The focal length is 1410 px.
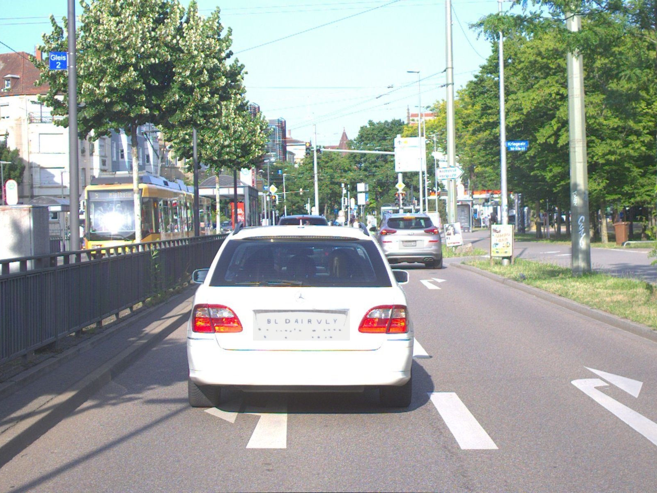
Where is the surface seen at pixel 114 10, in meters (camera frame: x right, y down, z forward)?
(-3.70, -4.06, 24.34)

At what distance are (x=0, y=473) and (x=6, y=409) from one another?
7.23ft

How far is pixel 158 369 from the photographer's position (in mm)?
14264

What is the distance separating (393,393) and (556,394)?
2.88 m

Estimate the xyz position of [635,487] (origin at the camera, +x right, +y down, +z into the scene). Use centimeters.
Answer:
(181, 141, 830)

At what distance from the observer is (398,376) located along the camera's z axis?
10.0 meters

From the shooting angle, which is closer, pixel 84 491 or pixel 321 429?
pixel 84 491

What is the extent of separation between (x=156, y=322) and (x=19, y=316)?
6695 millimetres

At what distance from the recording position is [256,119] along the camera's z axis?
4350 centimetres

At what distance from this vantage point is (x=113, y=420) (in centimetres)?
1088

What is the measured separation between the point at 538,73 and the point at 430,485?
173ft

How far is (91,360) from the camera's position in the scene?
14.0 meters

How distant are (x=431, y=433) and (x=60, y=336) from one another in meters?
4.88

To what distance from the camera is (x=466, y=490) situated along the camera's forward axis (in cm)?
818

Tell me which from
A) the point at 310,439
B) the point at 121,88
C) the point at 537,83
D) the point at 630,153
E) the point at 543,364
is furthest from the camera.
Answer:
the point at 537,83

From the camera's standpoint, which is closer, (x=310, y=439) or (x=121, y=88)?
(x=310, y=439)

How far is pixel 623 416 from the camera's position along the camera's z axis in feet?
36.2

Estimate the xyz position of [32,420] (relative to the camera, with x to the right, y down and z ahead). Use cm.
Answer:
(-211, 123, 1002)

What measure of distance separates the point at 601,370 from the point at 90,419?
18.7ft

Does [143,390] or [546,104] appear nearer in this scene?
[143,390]

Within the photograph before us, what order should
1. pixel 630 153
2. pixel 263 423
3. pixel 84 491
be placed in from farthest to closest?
1. pixel 630 153
2. pixel 263 423
3. pixel 84 491

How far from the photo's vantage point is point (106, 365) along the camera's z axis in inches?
537

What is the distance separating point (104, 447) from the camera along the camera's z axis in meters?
9.67
